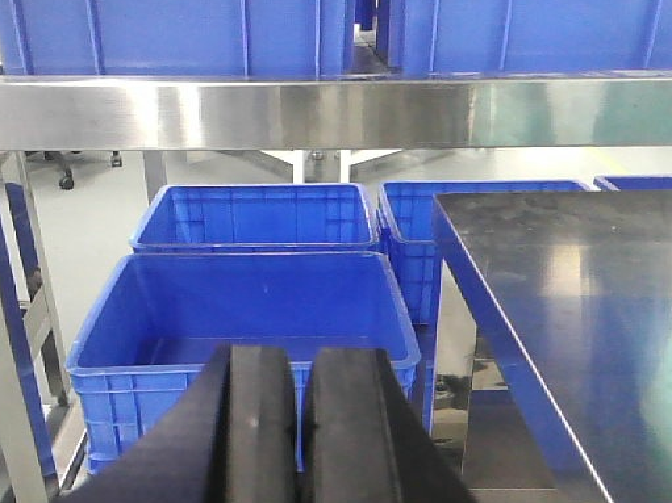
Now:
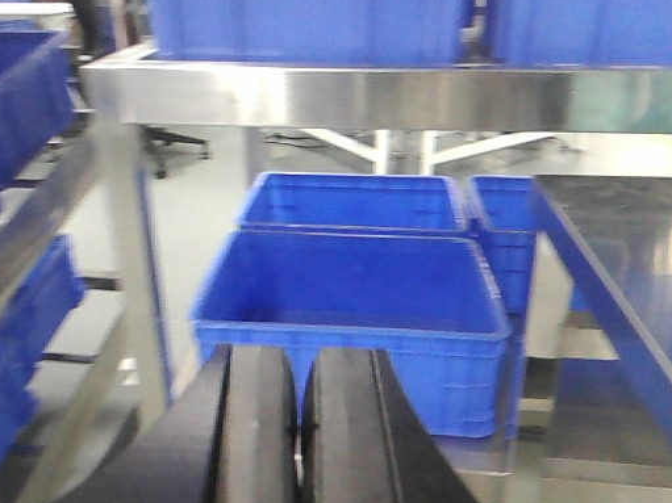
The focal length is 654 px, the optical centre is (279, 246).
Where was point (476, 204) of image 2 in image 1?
[387, 212]
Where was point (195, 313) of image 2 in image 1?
[73, 358]
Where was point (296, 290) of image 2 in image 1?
[201, 316]
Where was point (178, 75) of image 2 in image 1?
[25, 92]
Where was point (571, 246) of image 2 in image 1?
[476, 280]
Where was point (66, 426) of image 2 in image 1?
out of view
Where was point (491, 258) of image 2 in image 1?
[401, 270]
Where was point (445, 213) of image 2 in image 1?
[358, 222]
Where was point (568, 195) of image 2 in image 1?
[470, 218]
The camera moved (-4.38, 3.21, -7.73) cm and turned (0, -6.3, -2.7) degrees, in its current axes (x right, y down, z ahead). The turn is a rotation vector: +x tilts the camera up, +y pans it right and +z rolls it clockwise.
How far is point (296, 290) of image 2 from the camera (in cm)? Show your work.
Match in image 1: (201, 316)
Lens distortion: small
Without the rotation = (201, 316) rotated by (0, 6.3, 2.7) degrees = (270, 313)
Parallax in x = 270 - 296 = -26 px
Pixels from centre = 270 - 279 = -9 px
Depth = (focal length * move right - pixels from centre * move ahead) / parallax = (654 * (-4.38) - (-9) * (-7.73)) / (-26) = (-2864.52 - 69.57) / (-26) = -2934.09 / (-26) = 112.8 cm
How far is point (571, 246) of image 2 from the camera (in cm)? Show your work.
Match in image 1: (476, 280)
Lens distortion: small
Without the rotation = (476, 280) rotated by (0, 6.3, 2.7) degrees = (556, 293)
Parallax in y = 293 - 246 = 47 px
Pixels from centre = 293 - 246 = 47 px
Depth = (focal length * move down - pixels from centre * move ahead) / parallax = (654 * 3.21 - 47 * (-7.73)) / 47 = (2099.34 - (-363.31)) / 47 = 2462.65 / 47 = 52.4 cm
